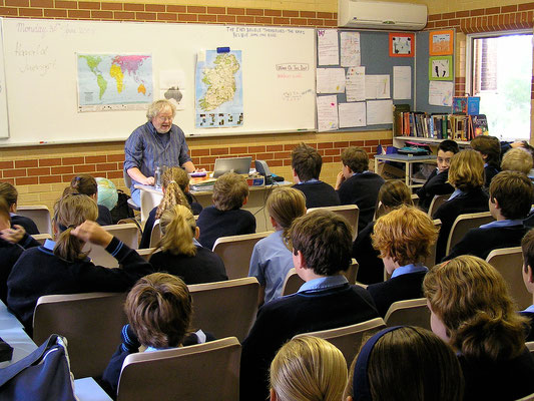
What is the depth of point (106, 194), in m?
5.738
